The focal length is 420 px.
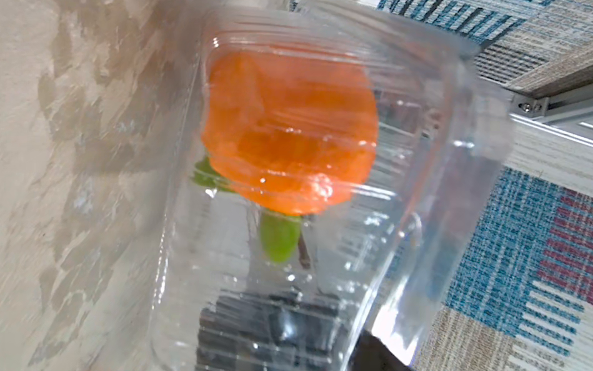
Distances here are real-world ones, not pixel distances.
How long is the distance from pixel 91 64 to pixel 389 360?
4.36 inches

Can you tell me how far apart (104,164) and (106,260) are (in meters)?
0.067

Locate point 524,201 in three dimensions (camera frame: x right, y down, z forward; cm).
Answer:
(31.4, 1.3, 75.0)

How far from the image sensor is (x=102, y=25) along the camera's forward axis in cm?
12.1

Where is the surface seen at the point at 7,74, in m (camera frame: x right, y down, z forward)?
(-0.070, -0.025, 0.086)

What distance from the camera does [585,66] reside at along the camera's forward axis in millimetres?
592

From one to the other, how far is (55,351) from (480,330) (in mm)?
670

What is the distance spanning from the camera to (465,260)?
0.744 m

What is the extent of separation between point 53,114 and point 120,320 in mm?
207

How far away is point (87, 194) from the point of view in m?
0.157

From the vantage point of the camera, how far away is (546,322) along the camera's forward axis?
745 mm

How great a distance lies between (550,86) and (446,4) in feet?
0.710

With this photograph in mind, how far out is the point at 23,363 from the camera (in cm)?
15.9

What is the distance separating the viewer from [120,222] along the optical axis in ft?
0.688

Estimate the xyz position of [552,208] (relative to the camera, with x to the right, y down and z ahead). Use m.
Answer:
(0.347, 0.021, 0.750)

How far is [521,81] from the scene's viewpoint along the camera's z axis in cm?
68.9

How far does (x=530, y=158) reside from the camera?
2.460 ft

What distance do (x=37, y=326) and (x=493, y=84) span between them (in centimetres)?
71.1
